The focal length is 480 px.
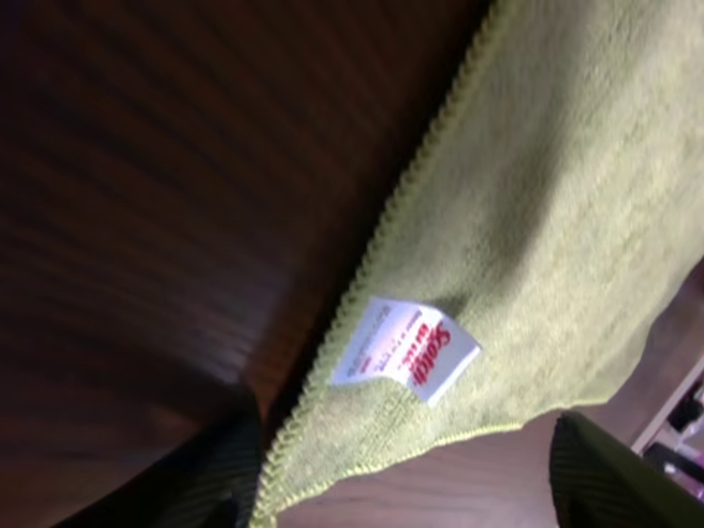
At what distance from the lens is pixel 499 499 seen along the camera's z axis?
0.321m

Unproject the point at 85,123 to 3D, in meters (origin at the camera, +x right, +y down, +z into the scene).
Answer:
(-0.030, -0.016, 0.056)

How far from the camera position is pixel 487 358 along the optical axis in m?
0.165

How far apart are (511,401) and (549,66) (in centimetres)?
15.7

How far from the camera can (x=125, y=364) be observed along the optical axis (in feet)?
0.252

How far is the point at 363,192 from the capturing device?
0.287 feet

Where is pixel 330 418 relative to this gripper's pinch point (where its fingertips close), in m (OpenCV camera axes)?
(-0.014, 0.005, 0.026)

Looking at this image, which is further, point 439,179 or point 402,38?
point 439,179

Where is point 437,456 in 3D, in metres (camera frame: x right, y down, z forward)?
(0.035, 0.078, 0.188)

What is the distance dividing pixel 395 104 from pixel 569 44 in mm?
48

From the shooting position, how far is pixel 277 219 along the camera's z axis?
0.079 metres

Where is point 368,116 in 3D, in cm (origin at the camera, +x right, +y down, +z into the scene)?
(0.3, -2.4, 7.9)

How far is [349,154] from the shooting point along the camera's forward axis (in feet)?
0.265

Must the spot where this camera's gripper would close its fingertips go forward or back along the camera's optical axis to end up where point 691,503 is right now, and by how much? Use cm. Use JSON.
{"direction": "back", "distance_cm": 3.9}

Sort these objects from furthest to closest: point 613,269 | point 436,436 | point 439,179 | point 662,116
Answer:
1. point 613,269
2. point 436,436
3. point 662,116
4. point 439,179

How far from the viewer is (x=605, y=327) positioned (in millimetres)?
243

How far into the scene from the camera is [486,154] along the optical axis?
0.102 m

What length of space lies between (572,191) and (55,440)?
0.439ft

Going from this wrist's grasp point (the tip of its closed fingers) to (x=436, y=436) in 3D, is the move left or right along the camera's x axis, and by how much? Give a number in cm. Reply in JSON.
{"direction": "right", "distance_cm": 2.3}

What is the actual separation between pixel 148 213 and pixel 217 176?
0.010 meters

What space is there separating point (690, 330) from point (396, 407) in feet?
1.793

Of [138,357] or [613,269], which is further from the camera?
[613,269]

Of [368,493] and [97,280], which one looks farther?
[368,493]

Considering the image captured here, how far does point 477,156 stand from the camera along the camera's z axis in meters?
0.100

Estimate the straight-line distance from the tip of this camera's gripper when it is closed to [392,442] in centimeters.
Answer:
6.0

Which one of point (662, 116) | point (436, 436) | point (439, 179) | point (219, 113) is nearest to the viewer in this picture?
point (219, 113)

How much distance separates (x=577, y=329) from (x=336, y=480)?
0.136m
